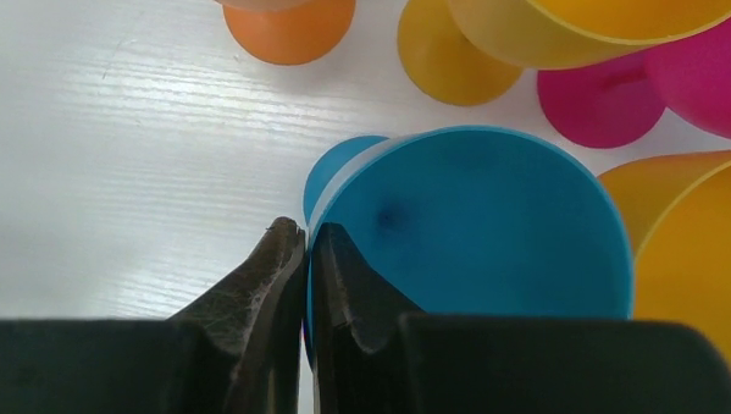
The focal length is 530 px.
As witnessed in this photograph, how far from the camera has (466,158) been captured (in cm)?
14.9

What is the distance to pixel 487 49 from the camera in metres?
0.187

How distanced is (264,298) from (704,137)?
0.314 metres

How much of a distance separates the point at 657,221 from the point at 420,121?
6.89 inches

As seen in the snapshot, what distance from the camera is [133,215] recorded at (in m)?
0.294

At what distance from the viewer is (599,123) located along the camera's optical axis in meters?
0.305

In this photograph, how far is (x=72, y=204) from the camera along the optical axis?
290 mm

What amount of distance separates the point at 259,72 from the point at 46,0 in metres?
0.130

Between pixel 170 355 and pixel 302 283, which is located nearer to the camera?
pixel 170 355

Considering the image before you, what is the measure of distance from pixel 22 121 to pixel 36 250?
7.6cm

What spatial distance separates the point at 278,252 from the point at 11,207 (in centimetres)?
25.4

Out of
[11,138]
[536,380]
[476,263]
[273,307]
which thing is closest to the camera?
[536,380]

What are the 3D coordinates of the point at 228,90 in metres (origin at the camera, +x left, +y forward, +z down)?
(0.078, 0.291, -0.066)

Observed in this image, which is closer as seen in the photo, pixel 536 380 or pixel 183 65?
pixel 536 380

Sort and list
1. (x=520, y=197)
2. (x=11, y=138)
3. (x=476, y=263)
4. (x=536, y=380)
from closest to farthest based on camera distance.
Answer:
(x=536, y=380) < (x=520, y=197) < (x=476, y=263) < (x=11, y=138)

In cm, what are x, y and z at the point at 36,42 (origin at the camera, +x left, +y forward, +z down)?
(18.9, 27.9, -9.4)

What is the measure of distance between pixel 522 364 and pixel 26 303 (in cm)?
33.6

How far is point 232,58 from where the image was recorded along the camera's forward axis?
0.950ft

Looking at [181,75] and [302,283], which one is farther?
[181,75]

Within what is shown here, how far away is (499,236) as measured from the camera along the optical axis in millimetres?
166

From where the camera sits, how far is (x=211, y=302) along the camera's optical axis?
8.8 cm

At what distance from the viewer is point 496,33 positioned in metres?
0.167

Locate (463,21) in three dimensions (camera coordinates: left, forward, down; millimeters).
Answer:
(-33, 182, -64)
